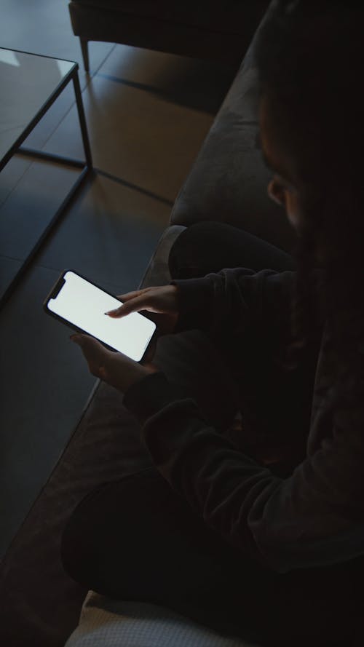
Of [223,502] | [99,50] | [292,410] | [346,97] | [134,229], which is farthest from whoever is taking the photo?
[99,50]

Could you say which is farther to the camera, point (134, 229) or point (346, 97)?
point (134, 229)

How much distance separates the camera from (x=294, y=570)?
0.79m

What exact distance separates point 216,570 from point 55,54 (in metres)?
2.11

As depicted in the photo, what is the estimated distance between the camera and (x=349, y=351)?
60 cm

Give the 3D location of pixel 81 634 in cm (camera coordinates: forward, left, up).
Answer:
(81, 14, -42)

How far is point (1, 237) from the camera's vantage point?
5.78 ft

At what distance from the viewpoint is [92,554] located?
84cm

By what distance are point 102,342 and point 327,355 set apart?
1.60ft

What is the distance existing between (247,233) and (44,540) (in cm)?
68

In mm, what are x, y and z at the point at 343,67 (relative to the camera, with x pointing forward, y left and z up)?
(497, -135, 214)

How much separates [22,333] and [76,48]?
1.34 meters

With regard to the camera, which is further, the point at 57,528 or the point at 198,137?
the point at 198,137

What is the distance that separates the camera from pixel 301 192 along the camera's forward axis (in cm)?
56

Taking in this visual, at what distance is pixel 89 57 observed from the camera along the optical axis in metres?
2.33

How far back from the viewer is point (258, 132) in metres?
0.61

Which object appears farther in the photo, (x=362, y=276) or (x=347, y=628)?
(x=347, y=628)

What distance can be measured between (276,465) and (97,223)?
1122 millimetres

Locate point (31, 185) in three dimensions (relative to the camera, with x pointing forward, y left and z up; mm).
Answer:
(1902, 481, 442)

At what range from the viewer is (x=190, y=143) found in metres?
2.05

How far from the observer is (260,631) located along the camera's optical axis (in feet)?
2.50

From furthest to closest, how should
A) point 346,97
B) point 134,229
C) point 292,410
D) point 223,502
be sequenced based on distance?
1. point 134,229
2. point 292,410
3. point 223,502
4. point 346,97
